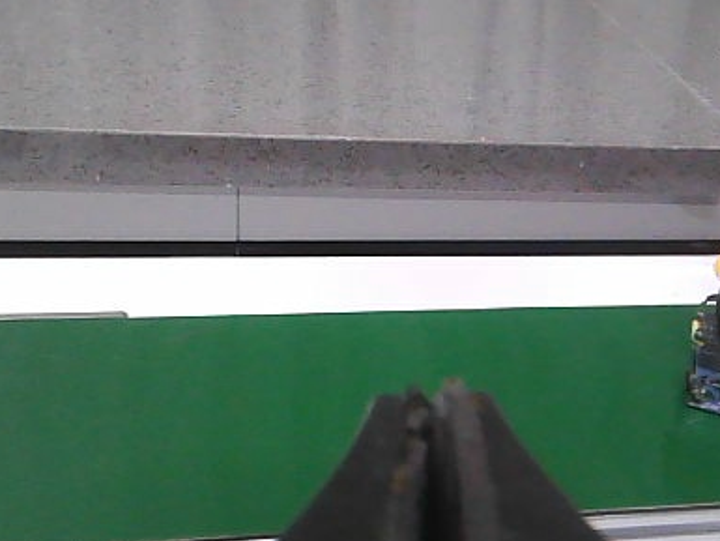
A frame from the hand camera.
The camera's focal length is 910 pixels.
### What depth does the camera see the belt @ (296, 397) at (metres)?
0.432 metres, roughly.

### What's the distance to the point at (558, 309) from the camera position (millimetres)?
Maybe 503 millimetres.

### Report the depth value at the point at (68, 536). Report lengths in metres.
Somewhere near 0.355 metres.

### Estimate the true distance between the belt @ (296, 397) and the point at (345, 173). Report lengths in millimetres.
About 245 millimetres.

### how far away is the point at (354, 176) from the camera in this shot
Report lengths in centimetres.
64.2 centimetres from the camera.

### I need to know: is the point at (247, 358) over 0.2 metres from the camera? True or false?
True

